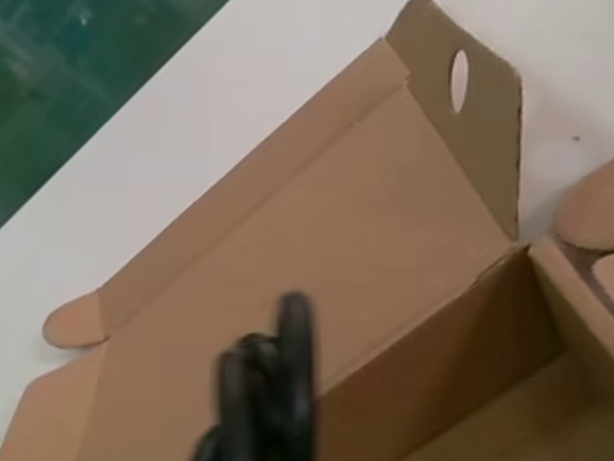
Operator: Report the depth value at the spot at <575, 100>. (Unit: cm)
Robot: 32.4cm.
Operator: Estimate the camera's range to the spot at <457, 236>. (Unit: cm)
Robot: 26.7cm.
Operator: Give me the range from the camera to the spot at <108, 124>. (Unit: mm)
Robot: 625mm.
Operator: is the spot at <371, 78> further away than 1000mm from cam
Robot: No.
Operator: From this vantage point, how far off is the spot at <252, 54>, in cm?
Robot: 53.0cm.
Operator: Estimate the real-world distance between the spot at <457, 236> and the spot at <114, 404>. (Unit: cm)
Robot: 19.8cm.
